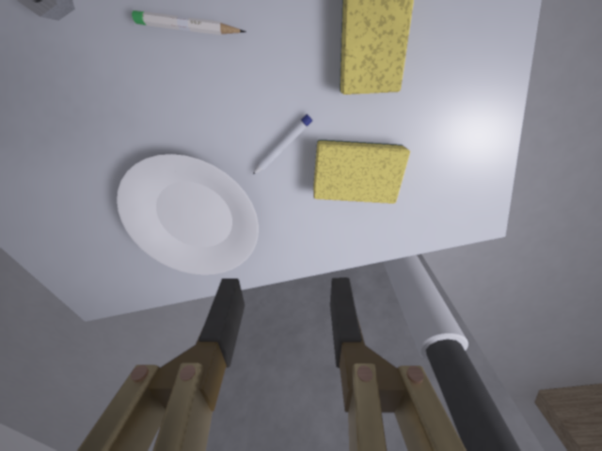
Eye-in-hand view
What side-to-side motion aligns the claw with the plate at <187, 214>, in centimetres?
Left: 15.6 centimetres.

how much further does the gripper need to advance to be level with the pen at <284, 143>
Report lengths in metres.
0.215 metres.

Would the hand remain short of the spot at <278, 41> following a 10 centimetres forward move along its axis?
Yep.

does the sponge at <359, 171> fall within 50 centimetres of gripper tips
Yep.

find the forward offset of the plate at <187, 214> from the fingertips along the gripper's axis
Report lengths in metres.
0.219 metres.

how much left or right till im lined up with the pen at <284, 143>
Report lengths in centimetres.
Left: 1.5 centimetres.

